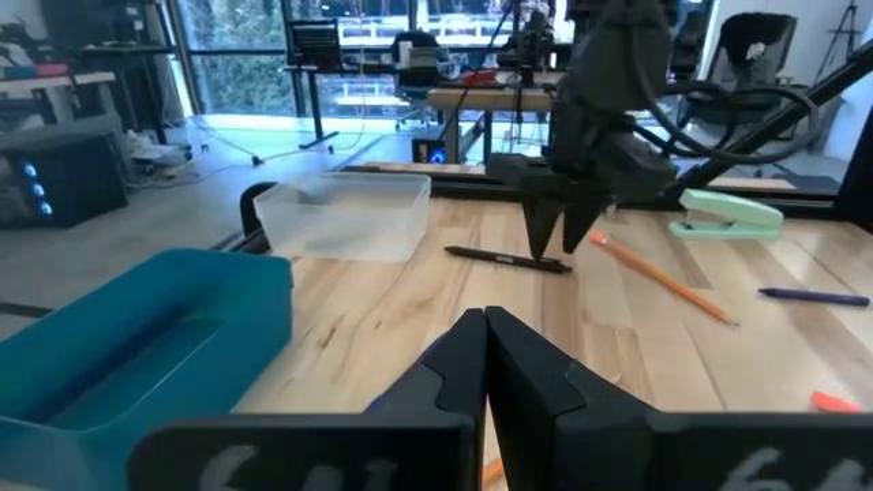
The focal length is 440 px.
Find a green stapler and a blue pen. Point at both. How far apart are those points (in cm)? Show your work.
Green stapler: pixel (753, 220), depth ≈ 52.7 cm
Blue pen: pixel (786, 293), depth ≈ 41.8 cm
Offset across the image ≈ 9.1 cm
Depth offset = 52.7 − 41.8 = 10.9 cm
Distance = √(offset across the image² + depth offset²) = √(9.1² + 10.9²) = 14.2 cm
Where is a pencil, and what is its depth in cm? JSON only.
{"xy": [619, 251], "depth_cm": 50.4}
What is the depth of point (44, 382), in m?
0.29
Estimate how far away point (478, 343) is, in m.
0.08
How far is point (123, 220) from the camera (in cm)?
262.6
